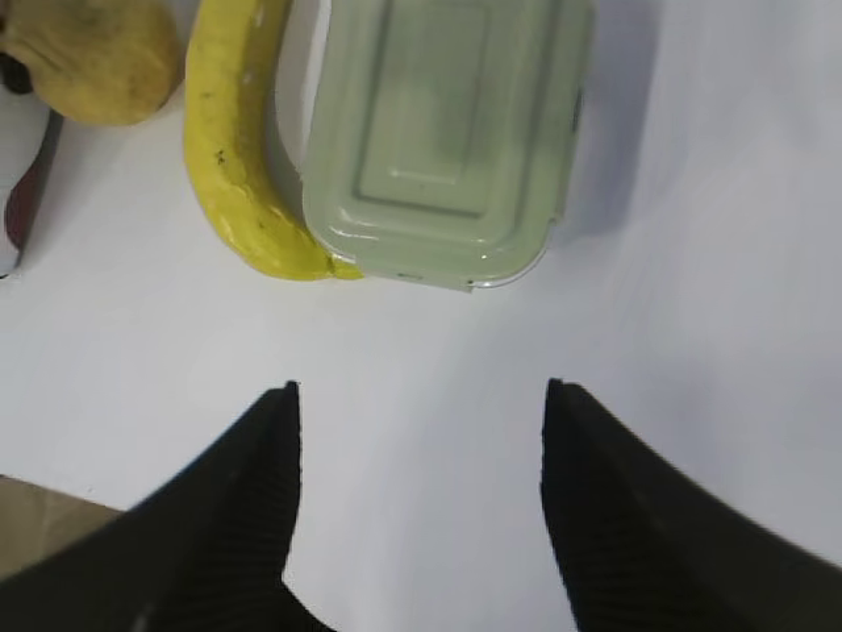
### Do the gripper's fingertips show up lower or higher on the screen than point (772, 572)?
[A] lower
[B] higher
[B]

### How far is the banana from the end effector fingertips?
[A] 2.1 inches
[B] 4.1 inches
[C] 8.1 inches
[C]

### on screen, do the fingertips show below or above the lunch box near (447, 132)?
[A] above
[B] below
[B]

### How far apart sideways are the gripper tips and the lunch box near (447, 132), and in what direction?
0.6 inches to the right

